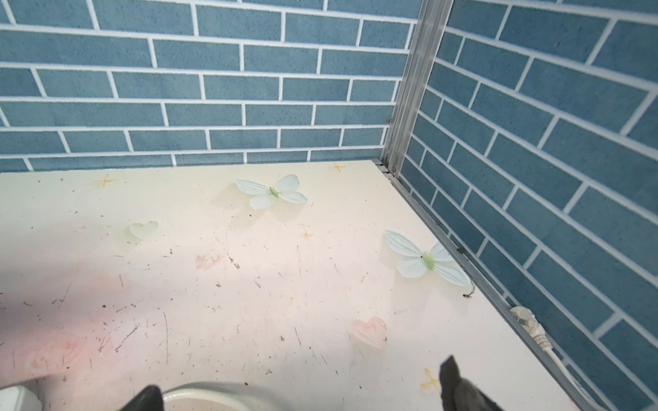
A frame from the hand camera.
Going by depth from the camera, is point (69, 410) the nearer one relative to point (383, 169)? Yep
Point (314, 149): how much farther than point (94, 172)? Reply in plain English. Depth difference is 16.2 cm.
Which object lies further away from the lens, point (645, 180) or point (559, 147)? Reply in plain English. The farther one is point (559, 147).
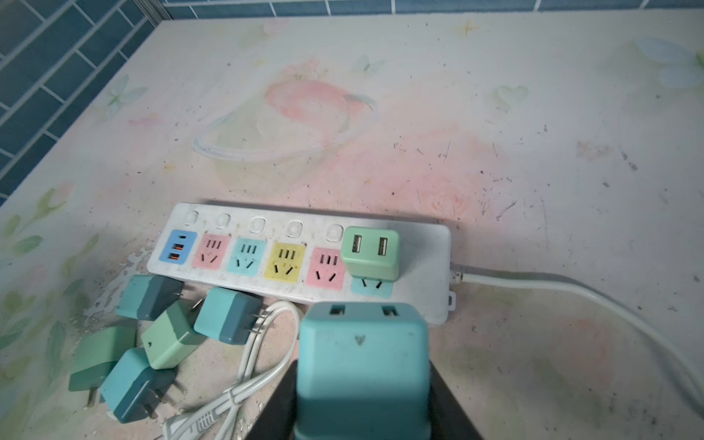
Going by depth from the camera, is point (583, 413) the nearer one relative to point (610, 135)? Yep
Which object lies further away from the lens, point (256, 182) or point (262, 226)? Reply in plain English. The farther one is point (256, 182).
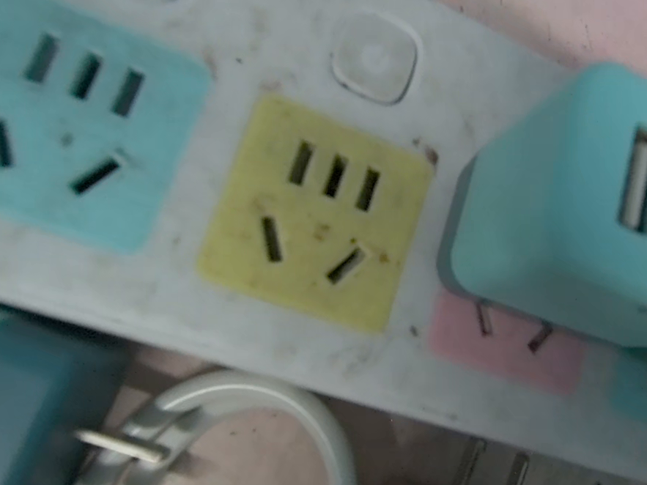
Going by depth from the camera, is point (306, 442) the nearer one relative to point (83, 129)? Nope
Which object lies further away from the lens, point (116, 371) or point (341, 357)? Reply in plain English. The farther one is point (116, 371).
